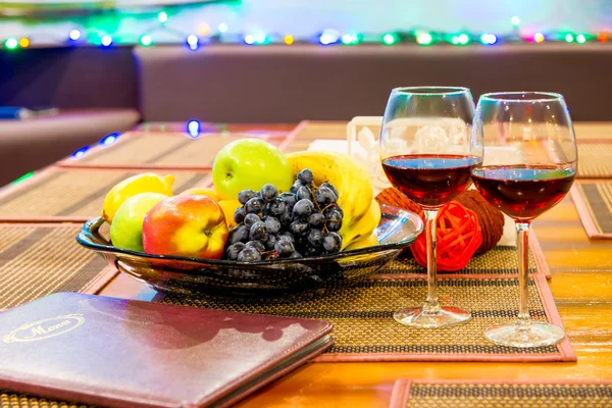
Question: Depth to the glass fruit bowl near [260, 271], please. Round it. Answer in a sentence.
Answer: The glass fruit bowl near [260, 271] lies at roughly 103 centimeters from the camera.

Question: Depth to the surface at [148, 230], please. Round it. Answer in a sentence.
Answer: The surface at [148, 230] lies at roughly 107 centimeters from the camera.

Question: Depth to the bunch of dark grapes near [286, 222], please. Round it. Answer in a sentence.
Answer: The bunch of dark grapes near [286, 222] lies at roughly 104 centimeters from the camera.

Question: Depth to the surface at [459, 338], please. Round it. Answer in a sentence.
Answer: The surface at [459, 338] lies at roughly 100 centimeters from the camera.

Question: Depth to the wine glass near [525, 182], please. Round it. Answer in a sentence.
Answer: The wine glass near [525, 182] lies at roughly 98 centimeters from the camera.

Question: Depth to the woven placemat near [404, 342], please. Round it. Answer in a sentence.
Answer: The woven placemat near [404, 342] lies at roughly 99 centimeters from the camera.

